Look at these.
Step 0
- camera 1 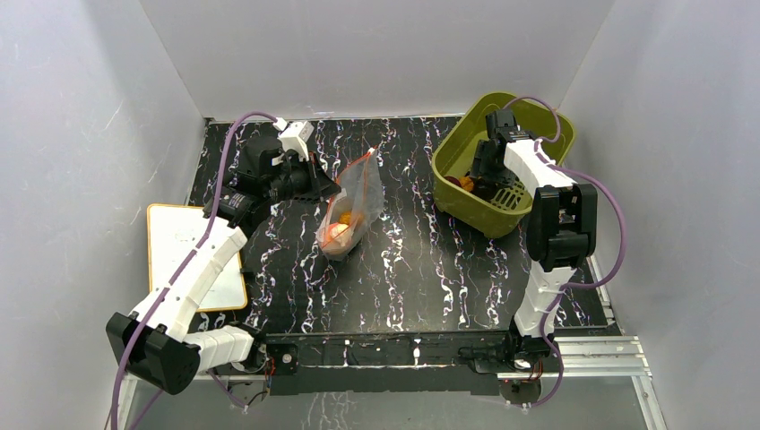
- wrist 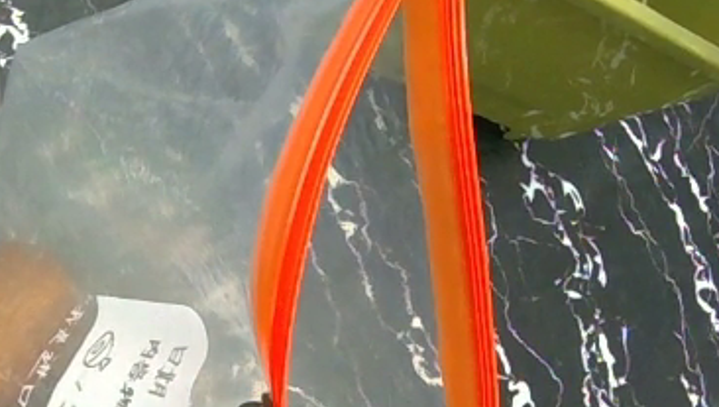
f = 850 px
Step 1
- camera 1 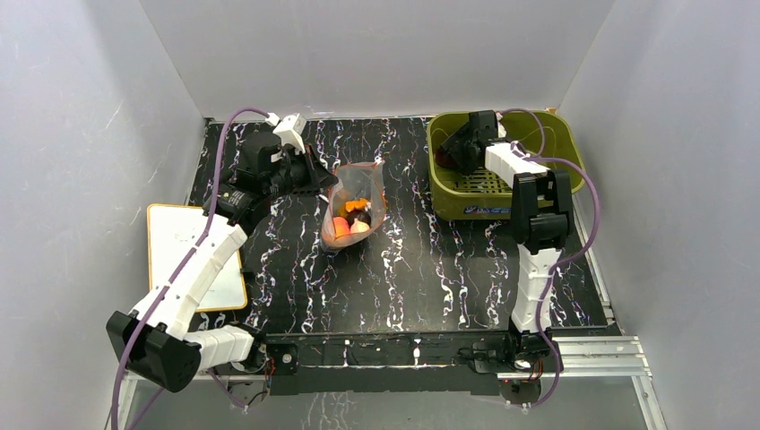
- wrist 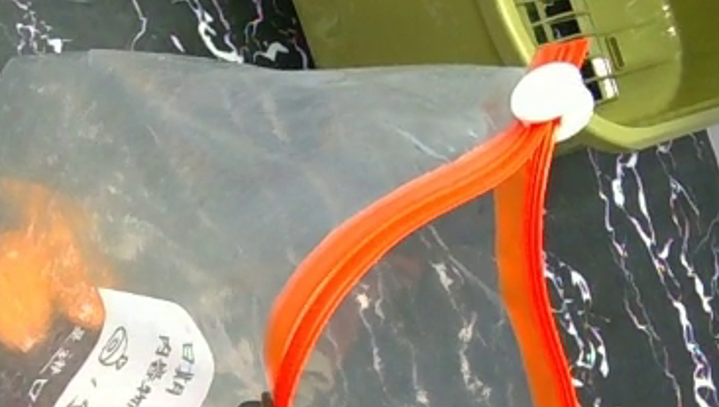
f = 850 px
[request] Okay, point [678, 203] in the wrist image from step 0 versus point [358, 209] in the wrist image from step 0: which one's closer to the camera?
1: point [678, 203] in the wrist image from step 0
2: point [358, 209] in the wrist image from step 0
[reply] 2
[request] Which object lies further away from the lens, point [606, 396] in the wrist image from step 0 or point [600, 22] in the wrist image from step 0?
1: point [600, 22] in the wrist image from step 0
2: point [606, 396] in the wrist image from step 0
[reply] 2
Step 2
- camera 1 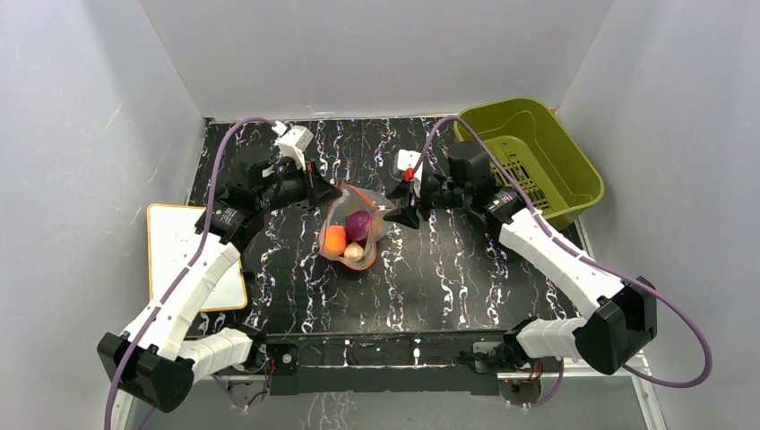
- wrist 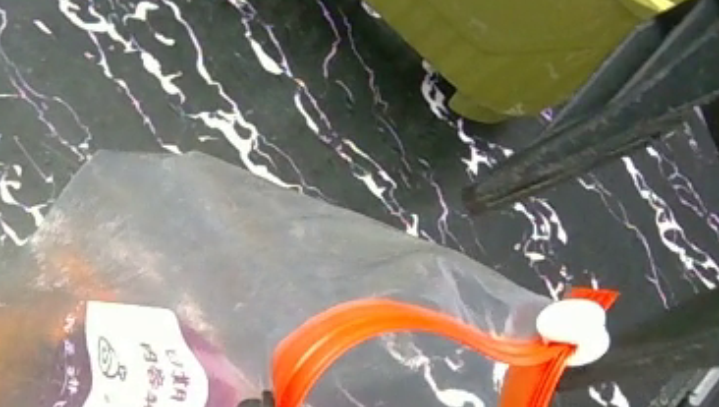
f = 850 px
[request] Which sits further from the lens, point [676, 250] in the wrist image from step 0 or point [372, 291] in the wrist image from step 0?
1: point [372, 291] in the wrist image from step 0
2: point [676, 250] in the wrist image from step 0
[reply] 2
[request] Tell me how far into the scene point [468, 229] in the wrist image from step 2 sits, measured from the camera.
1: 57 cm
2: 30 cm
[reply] 1
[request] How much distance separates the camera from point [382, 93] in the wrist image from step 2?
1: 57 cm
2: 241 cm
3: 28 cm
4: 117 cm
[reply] 1
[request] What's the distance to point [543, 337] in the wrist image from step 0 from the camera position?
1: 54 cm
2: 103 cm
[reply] 1
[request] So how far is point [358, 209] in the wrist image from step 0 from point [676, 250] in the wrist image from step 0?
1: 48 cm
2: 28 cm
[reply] 2
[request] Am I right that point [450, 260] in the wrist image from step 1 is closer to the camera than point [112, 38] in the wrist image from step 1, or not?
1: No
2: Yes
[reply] 1
